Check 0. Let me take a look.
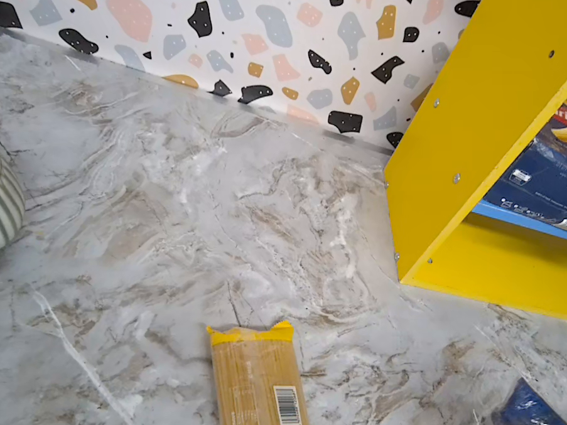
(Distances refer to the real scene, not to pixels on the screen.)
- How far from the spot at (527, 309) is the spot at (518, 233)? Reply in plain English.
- Roughly 13.0cm.
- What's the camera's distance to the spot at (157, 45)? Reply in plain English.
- Roughly 64.6cm.
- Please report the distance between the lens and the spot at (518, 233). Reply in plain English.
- It's 64.3cm away.
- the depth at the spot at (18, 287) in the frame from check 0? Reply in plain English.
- 39.5cm or so.
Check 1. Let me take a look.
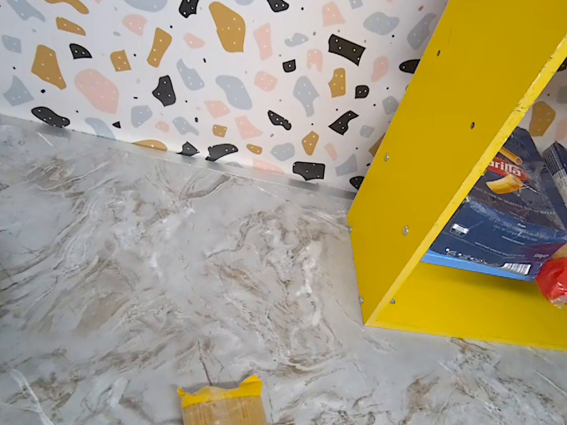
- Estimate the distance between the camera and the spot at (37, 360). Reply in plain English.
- I'd say 42.1cm.
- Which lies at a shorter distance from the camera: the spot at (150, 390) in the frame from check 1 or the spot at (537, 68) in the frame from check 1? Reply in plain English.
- The spot at (537, 68) in the frame from check 1 is in front.
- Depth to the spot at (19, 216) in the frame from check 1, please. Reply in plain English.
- I'd estimate 53.5cm.
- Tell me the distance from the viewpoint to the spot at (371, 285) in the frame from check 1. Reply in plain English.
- The spot at (371, 285) in the frame from check 1 sits about 55.1cm away.
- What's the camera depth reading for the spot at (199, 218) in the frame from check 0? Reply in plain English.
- About 50.4cm from the camera.
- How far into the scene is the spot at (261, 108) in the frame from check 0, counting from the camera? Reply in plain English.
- 70.2cm, roughly.
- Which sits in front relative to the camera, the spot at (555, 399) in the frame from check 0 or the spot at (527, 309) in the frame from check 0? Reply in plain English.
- The spot at (555, 399) in the frame from check 0 is closer to the camera.
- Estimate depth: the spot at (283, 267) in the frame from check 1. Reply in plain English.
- 58.3cm, roughly.
